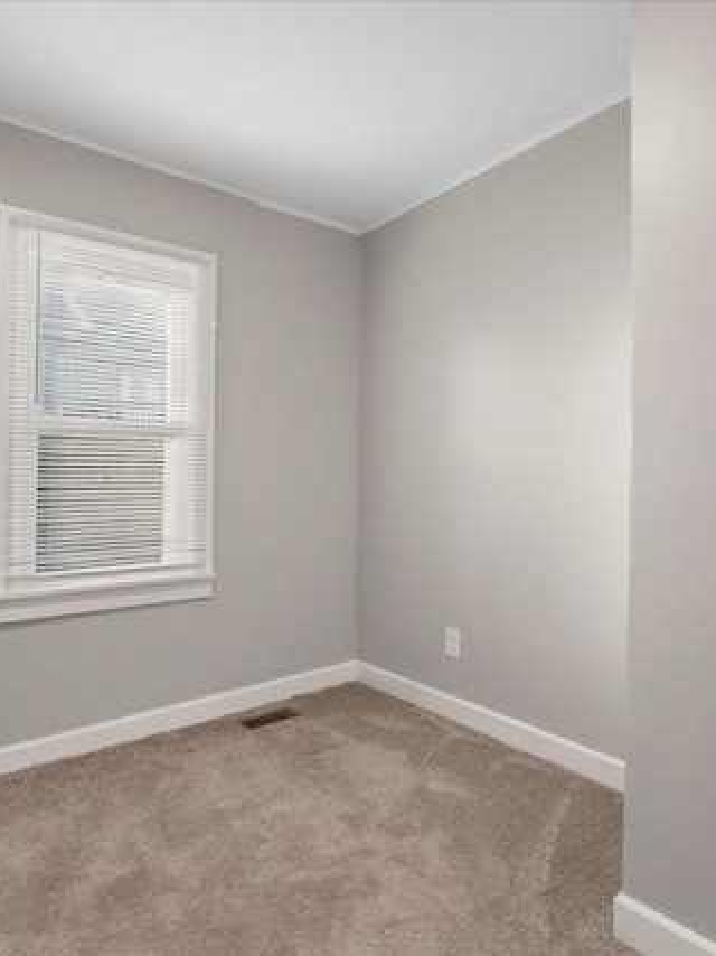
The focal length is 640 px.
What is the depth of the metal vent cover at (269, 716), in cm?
293.6
